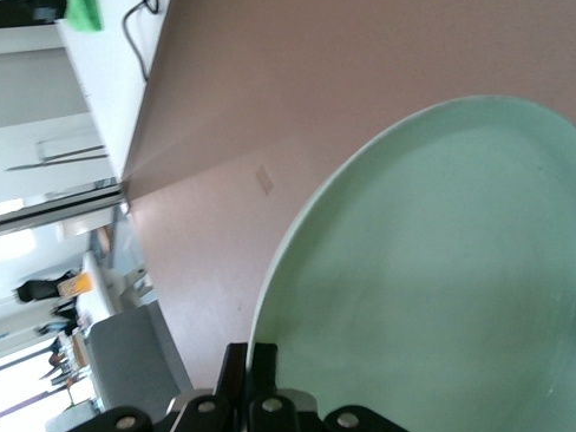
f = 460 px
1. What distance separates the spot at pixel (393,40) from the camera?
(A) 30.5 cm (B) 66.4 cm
(A) 30.5 cm
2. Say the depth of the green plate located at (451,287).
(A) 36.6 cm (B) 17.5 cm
(B) 17.5 cm
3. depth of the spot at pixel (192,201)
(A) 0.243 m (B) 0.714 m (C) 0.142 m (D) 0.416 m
(B) 0.714 m
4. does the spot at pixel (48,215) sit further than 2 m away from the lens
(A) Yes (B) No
(B) No
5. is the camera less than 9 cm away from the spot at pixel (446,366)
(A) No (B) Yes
(A) No
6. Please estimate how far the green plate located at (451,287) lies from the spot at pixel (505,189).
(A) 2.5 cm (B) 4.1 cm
(B) 4.1 cm
